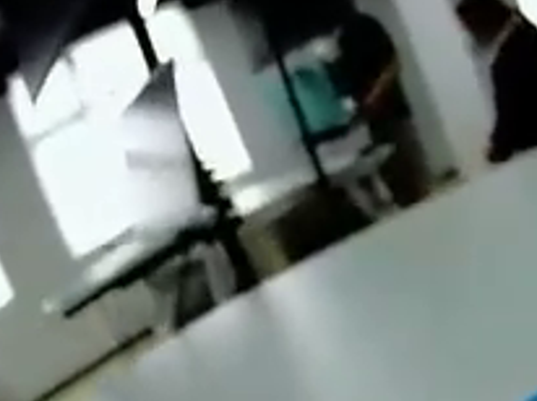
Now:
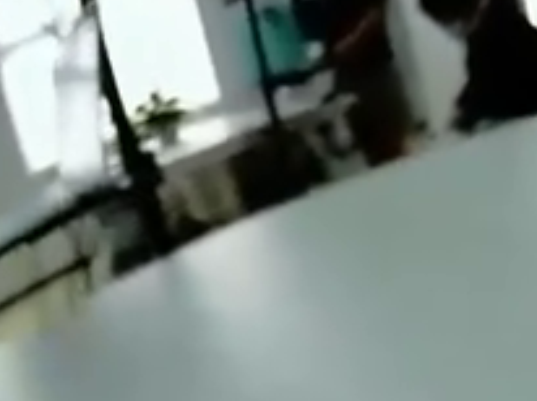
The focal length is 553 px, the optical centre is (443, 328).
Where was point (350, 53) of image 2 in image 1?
[378, 105]
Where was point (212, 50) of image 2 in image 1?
[239, 121]
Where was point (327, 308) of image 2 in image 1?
[447, 283]
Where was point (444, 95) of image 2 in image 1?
[471, 137]
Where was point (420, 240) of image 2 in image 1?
[510, 228]
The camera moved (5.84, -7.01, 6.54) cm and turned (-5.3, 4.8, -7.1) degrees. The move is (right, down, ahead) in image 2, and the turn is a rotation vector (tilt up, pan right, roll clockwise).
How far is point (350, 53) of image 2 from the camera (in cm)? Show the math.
In image 1: (378, 105)
Lens distortion: too large to triangulate
Depth by eye ≈ 198.2 cm
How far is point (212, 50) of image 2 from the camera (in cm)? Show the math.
In image 1: (239, 121)
Lens distortion: too large to triangulate
Depth by eye ≈ 336.0 cm
